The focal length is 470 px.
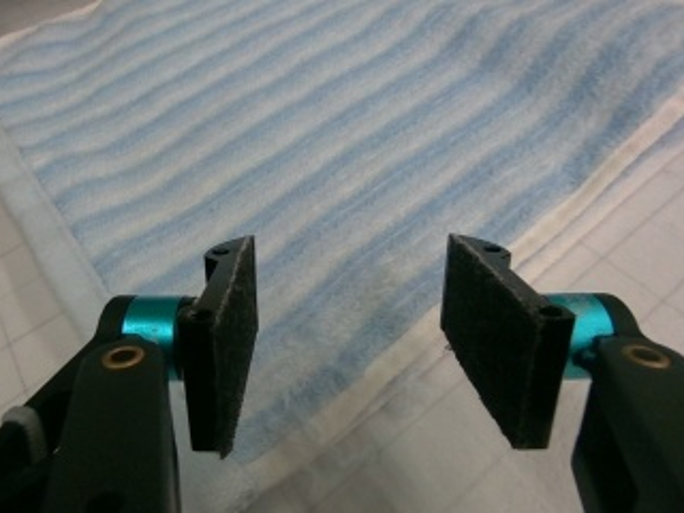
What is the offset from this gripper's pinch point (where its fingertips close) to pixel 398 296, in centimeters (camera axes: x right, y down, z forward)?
(1.8, 0.6, 3.3)

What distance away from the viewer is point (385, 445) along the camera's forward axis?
12.2 centimetres

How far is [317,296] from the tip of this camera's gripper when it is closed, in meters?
0.04

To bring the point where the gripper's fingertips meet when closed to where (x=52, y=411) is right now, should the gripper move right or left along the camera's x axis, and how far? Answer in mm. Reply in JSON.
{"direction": "left", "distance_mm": 40}

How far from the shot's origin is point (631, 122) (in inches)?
7.28

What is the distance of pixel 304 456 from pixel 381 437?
0.02m

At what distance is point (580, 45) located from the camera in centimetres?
21.4

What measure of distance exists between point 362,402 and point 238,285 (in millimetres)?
59

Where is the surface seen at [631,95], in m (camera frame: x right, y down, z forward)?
(0.114, -0.064, 0.193)

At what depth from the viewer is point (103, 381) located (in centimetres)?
5.9

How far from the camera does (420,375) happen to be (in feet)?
0.43

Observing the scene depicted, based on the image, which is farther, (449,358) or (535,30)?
(535,30)

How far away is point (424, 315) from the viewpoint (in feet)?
0.47

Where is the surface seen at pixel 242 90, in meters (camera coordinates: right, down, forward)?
(-0.045, -0.075, 0.207)

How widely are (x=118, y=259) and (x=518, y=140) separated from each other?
15.4cm

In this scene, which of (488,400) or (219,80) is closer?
(488,400)

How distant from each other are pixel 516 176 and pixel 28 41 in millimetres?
263

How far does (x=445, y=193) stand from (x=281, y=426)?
0.317 feet

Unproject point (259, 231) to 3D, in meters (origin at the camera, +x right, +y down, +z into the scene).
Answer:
(-0.029, -0.009, 0.161)

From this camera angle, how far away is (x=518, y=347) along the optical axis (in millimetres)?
77

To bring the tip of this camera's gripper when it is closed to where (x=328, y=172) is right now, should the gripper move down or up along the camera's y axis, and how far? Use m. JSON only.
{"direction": "up", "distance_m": 0.038}

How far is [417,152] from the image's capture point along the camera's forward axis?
18.0 centimetres

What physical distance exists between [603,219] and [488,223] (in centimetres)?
3.8

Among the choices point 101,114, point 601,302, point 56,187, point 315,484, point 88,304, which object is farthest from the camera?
point 101,114

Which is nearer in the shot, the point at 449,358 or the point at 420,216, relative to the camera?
the point at 449,358

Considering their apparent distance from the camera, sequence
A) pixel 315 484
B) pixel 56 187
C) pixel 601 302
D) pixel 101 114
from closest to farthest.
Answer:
pixel 601 302
pixel 315 484
pixel 56 187
pixel 101 114

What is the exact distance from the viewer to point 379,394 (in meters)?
0.13
